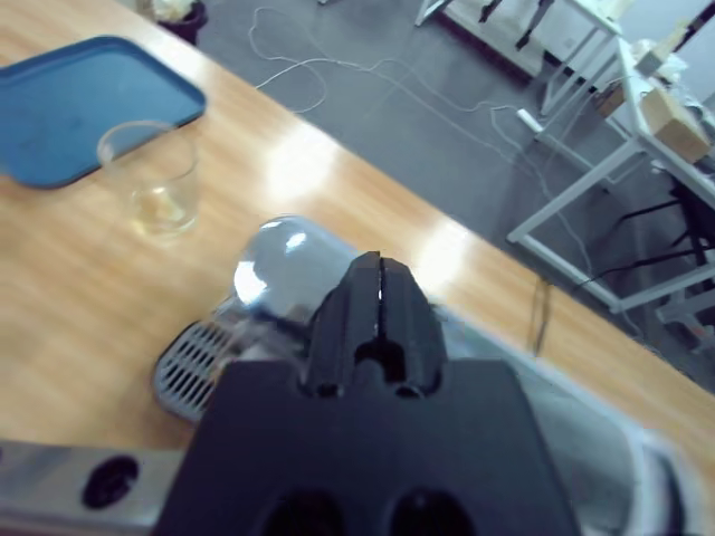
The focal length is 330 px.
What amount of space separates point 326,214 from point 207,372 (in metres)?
0.232

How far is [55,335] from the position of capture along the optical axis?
25.4cm

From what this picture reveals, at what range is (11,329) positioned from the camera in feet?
0.802

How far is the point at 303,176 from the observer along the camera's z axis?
430mm

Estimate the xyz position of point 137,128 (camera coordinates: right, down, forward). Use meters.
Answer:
(-0.208, -0.141, 0.298)

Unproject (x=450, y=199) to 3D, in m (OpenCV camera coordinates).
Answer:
(0.451, -0.456, 1.782)

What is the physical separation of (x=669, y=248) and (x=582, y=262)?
1.221 meters

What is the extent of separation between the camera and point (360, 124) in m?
1.788

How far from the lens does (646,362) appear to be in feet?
1.731

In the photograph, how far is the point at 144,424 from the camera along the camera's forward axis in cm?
25.1

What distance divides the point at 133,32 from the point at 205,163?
0.243 metres

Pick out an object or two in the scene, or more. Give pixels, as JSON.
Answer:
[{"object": "coffee machine", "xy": [279, 279]}]

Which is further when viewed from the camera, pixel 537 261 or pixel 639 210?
pixel 639 210

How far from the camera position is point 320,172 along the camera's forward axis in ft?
1.463

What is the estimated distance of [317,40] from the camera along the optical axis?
2014 millimetres

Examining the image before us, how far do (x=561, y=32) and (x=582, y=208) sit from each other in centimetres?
212.9

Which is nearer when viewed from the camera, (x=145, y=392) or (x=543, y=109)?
(x=145, y=392)

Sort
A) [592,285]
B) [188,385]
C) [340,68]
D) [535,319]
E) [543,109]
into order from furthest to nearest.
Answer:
[543,109], [340,68], [592,285], [535,319], [188,385]
